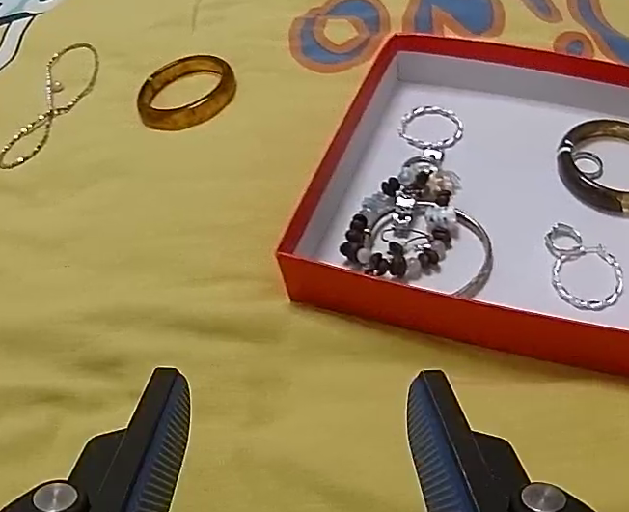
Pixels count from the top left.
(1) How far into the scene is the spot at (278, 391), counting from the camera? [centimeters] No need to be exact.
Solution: 27
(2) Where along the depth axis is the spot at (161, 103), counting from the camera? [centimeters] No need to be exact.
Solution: 42
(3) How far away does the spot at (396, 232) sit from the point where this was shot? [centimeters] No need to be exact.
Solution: 32
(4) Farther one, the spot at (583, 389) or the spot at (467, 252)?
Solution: spot at (467, 252)
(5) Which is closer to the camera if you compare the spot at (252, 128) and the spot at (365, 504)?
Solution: spot at (365, 504)
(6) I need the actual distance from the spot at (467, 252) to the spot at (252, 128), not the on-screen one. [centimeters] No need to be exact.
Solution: 17
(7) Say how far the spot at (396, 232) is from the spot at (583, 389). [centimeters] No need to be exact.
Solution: 13
